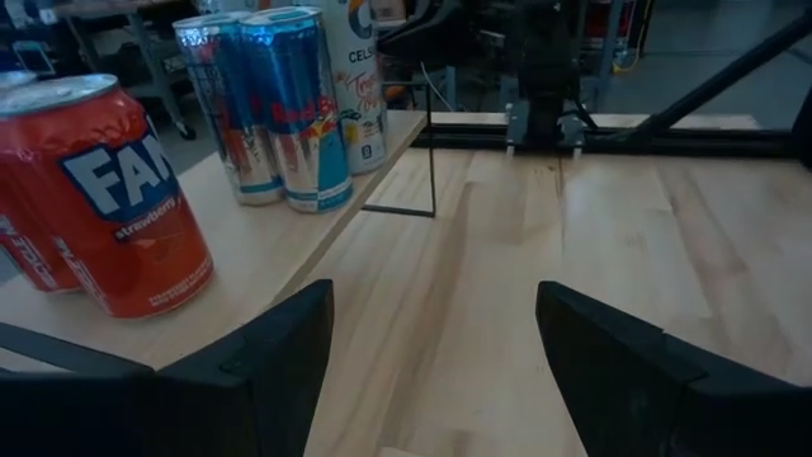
The side offset from the fingertips to the blue can near (283,31) works out to 8.3cm to the left.
The fingertips would draw level with the blue can near (283,31) after a forward move of 16.6cm.
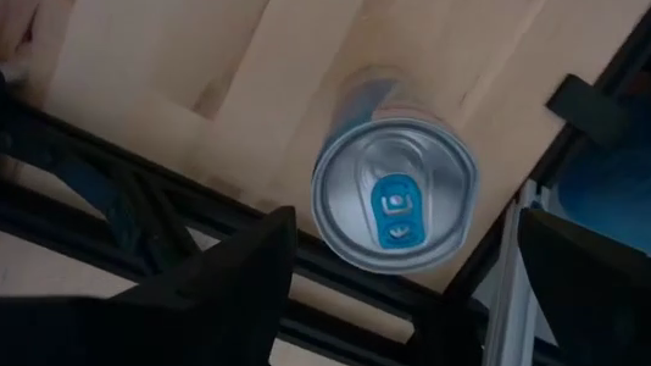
The side offset from the fingertips to the canned beverage works out to 0.6cm to the left.
The fingertips would draw level with the canned beverage after a forward move of 1.7cm.
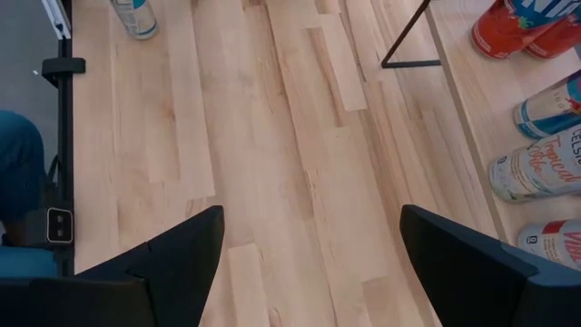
The side offset from the fingertips to the red can near (559,39) works out to 31.9cm to the right.
The fingertips would draw level with the red can near (559,39) after a forward move of 29.0cm.
